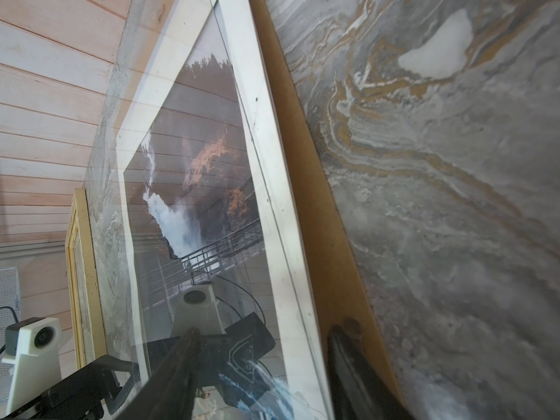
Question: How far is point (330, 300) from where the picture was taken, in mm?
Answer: That's 114 mm.

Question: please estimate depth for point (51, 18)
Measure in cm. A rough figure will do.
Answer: The camera is 27 cm from point (51, 18).

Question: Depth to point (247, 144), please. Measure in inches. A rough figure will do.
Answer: That's 5 in.

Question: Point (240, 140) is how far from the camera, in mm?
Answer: Roughly 143 mm.

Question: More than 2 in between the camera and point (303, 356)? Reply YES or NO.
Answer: YES

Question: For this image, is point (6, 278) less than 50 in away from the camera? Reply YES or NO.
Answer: YES

